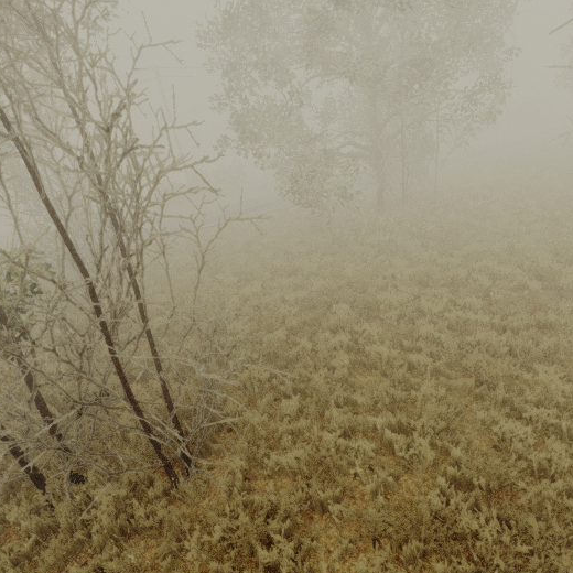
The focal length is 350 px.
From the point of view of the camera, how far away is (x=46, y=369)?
892 cm

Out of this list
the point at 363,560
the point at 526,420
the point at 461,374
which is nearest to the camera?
the point at 363,560

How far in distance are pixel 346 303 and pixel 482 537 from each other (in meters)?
6.55

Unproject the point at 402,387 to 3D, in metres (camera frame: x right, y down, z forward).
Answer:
(2.03, 1.77, 6.14)

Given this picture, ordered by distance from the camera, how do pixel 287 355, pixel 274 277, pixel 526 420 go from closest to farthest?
pixel 526 420 → pixel 287 355 → pixel 274 277

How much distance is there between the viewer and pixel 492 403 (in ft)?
18.6

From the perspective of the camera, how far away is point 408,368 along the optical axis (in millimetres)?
6909

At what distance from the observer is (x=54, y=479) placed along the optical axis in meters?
5.14

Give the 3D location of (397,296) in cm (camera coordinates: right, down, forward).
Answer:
(268, 26, 858)

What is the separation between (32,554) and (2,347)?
359cm

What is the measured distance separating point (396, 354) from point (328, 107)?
1587 centimetres

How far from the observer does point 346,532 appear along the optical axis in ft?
14.3

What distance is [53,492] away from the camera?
17.1 ft

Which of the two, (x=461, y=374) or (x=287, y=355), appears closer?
(x=461, y=374)

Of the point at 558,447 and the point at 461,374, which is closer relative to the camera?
the point at 558,447

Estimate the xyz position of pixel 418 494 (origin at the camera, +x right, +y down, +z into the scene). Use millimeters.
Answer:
(1761, 2786, 4647)

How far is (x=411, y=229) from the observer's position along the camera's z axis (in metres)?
13.6

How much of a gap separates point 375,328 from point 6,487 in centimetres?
721

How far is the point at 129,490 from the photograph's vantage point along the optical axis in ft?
17.2

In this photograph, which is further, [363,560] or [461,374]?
[461,374]

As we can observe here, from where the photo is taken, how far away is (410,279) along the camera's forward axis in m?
10.00
